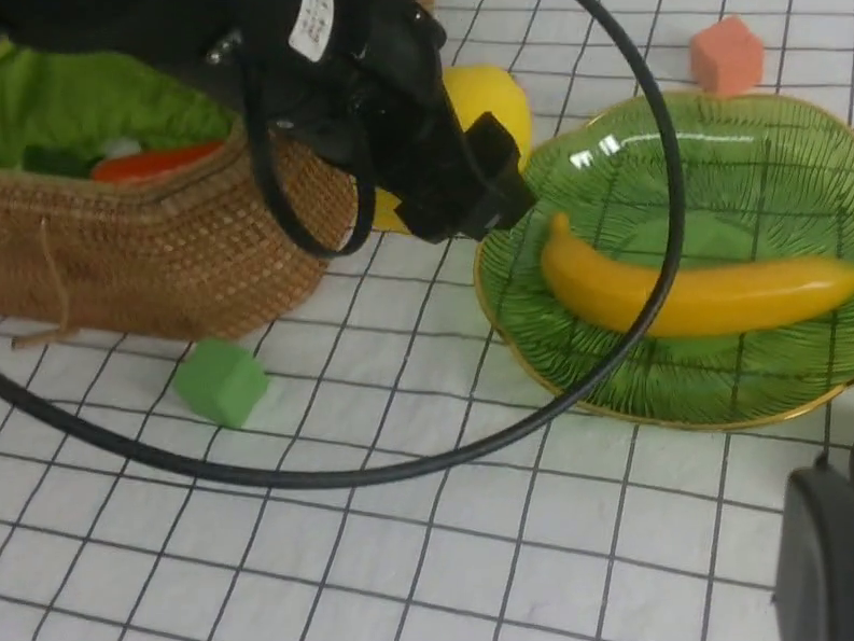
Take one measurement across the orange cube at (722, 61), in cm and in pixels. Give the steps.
Actual span ≈ 5.0 cm
Opposite edges: (693, 77), (760, 42)
Span in pixels = √((760 − 693)² + (77 − 42)²) = 76 px
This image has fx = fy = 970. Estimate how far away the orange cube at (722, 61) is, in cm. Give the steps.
Depth = focal length × actual span / span in pixels = 970 × 5.0 / 76 = 63.8 cm
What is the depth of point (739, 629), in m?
0.458
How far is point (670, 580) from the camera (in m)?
0.479
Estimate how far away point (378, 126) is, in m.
0.348
